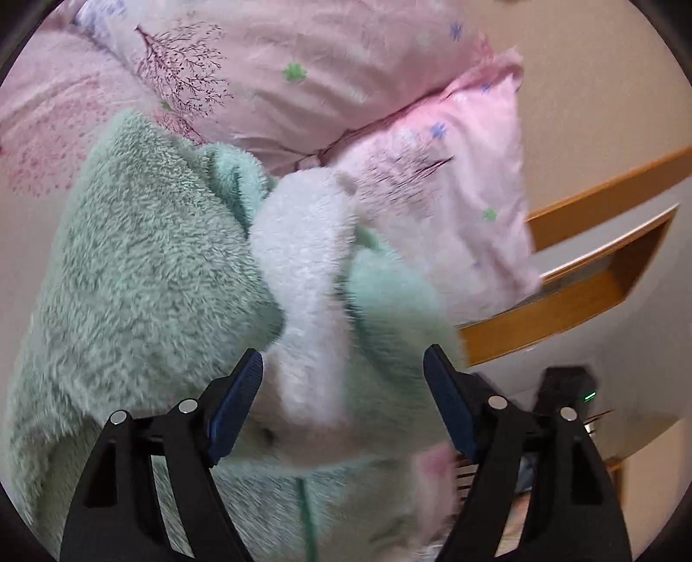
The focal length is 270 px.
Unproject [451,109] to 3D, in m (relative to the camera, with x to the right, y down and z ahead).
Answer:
(0.136, -0.224, 0.268)

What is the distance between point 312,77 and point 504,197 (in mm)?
278

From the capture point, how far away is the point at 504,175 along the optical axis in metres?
0.28

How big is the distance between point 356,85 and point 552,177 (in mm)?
496

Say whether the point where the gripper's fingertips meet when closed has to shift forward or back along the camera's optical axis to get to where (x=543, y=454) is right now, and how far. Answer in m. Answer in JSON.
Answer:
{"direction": "back", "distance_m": 0.075}

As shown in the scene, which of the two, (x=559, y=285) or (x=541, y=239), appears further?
(x=559, y=285)

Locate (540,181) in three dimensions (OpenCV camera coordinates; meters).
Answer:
(0.431, -0.227, 0.439)

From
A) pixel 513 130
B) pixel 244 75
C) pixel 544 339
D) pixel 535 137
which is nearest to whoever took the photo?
pixel 244 75

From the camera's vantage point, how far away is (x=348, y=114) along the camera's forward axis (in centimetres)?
25.8

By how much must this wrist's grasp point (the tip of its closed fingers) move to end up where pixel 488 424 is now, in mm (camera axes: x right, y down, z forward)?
(45, 9, -64)

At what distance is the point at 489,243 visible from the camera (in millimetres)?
358

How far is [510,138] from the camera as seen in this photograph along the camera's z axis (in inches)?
9.74

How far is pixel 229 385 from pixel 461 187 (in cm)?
34.5

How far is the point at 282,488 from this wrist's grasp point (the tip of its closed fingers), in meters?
0.12

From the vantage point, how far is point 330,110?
0.24 metres

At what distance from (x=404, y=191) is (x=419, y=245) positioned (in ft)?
0.28

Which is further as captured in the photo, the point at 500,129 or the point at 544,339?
the point at 544,339

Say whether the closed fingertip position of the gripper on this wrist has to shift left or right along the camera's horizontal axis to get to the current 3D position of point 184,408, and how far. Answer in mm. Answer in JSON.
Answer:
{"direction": "left", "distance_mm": 51}

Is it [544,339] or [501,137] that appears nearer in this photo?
[501,137]

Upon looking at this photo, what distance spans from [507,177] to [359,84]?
0.21 metres

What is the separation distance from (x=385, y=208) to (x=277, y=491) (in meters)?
0.33

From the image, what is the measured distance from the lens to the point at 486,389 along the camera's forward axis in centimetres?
8.0

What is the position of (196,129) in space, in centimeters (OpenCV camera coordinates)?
(-14.1, -14.7, 19.4)

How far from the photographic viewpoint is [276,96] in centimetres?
19.9

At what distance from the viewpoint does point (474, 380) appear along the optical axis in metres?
0.09

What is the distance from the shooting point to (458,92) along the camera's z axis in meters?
0.26

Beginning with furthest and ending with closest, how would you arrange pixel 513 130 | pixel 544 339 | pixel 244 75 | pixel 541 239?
pixel 544 339 > pixel 541 239 > pixel 513 130 > pixel 244 75
